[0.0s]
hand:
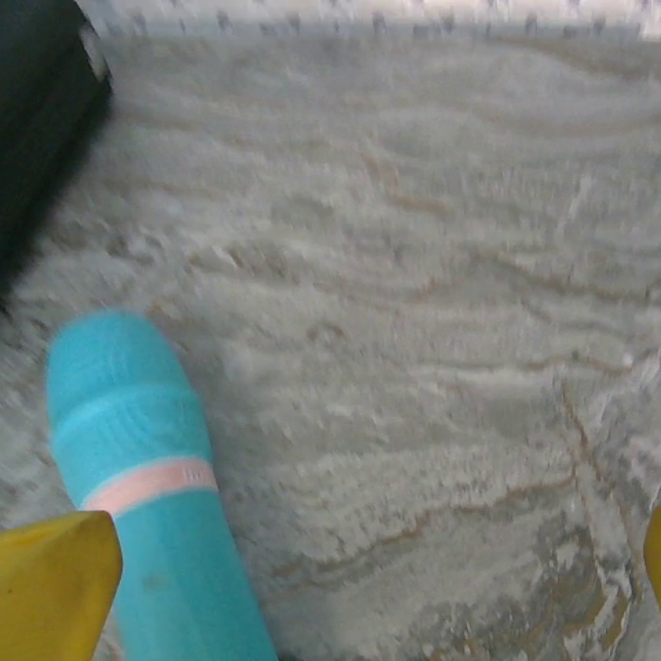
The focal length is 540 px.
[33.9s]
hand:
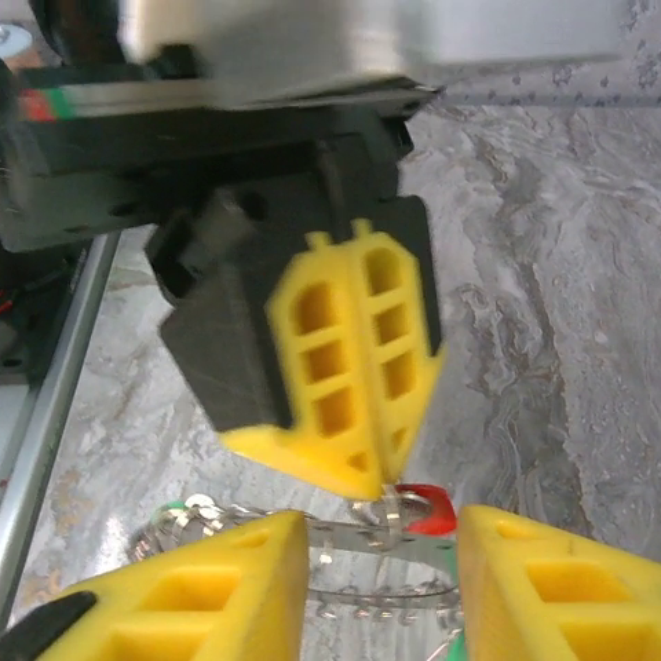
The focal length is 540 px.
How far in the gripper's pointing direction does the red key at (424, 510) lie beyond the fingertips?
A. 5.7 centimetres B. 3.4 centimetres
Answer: B. 3.4 centimetres
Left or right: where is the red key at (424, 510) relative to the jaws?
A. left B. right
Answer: B. right
